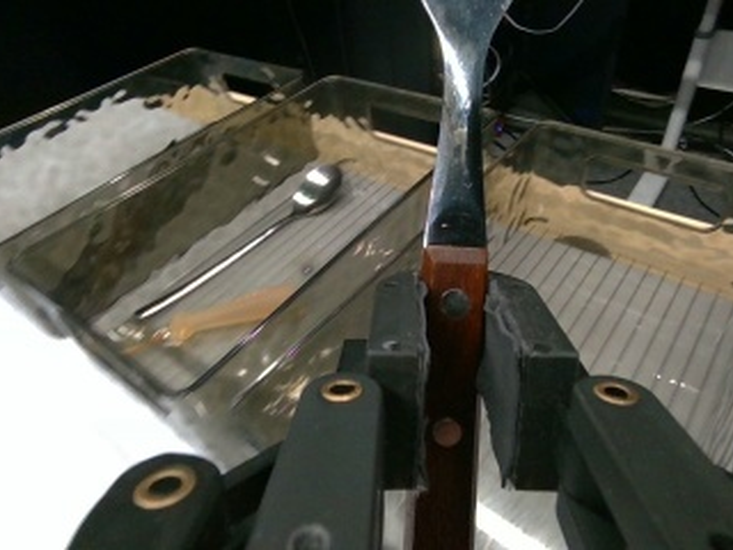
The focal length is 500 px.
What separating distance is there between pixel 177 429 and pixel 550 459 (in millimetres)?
227

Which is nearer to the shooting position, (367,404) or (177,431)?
(367,404)

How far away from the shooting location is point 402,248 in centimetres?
26.4

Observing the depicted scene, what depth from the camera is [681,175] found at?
0.265 metres

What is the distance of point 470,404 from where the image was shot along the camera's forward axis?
90 millimetres

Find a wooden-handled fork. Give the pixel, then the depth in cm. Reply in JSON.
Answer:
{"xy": [454, 216], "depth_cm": 9.3}

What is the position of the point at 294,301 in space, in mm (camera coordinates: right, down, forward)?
(-32, 12, 225)

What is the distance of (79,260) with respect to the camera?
1.049ft

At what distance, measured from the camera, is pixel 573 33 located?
49.80 inches

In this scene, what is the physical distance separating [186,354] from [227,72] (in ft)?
0.972

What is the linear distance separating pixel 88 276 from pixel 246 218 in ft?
0.381

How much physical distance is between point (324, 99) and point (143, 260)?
18.6cm

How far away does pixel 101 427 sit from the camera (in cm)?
28.0

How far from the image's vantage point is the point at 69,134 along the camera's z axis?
437 millimetres

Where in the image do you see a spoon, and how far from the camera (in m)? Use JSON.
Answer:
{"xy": [248, 246], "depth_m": 0.376}

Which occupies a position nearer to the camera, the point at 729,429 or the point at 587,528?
the point at 587,528

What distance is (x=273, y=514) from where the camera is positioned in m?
0.049

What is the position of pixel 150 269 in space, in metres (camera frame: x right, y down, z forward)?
(-0.151, -0.004, 0.360)

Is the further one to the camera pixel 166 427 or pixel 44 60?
pixel 44 60
